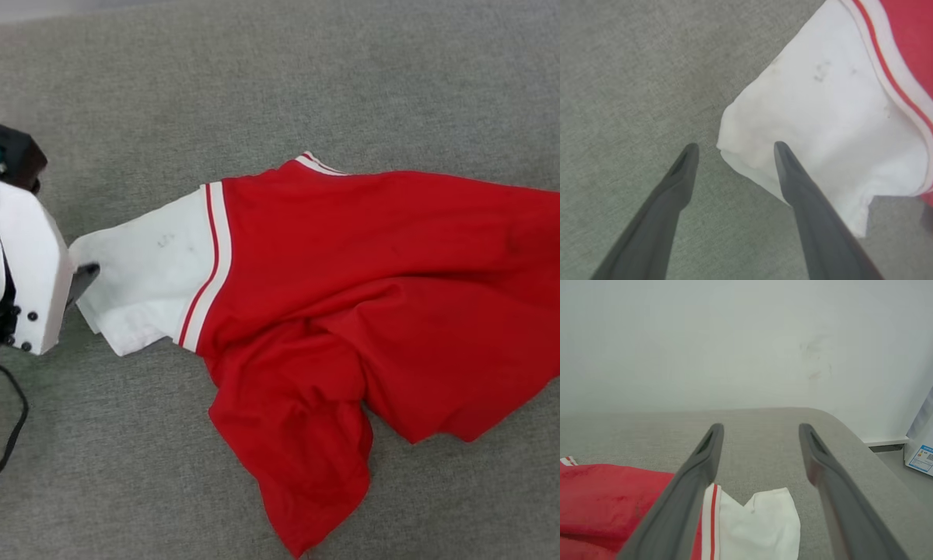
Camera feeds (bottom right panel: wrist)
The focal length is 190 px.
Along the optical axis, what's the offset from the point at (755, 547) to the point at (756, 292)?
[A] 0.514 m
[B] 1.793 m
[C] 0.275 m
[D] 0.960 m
[C] 0.275 m
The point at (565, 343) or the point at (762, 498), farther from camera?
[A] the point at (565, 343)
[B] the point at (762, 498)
[A] the point at (565, 343)
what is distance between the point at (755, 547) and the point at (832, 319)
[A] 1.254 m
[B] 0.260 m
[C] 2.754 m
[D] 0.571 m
[D] 0.571 m
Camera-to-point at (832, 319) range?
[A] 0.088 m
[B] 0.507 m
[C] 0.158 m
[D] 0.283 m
[B] 0.507 m
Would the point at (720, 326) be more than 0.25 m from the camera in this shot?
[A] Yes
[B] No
[A] Yes
